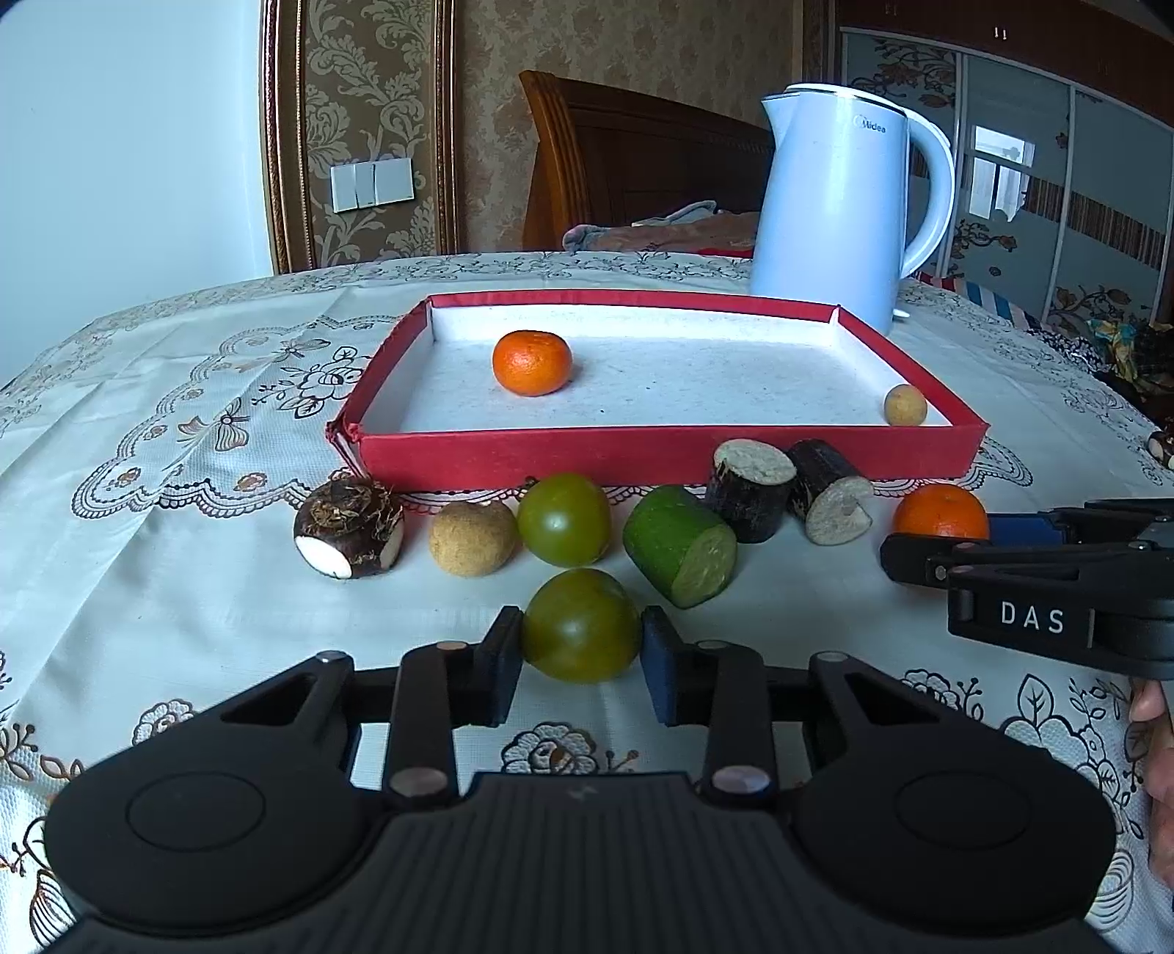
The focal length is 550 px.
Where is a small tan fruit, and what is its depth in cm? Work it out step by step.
Location: (472, 538)
Edges: (428, 540), (520, 538)
Apparent span = √((520 - 428)² + (540 - 538)²) = 92 px
Actual span ≈ 3.2 cm
Depth = focal length · actual span / apparent span = 550 · 3.2 / 92 = 19.1 cm
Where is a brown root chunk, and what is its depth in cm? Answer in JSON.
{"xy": [349, 527], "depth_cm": 18.0}
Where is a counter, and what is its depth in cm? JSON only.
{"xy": [184, 587], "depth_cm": 17.5}
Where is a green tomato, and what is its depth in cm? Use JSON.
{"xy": [582, 624], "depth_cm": 13.8}
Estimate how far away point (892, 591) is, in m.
0.186
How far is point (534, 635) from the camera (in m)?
0.141
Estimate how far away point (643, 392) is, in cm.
31.1
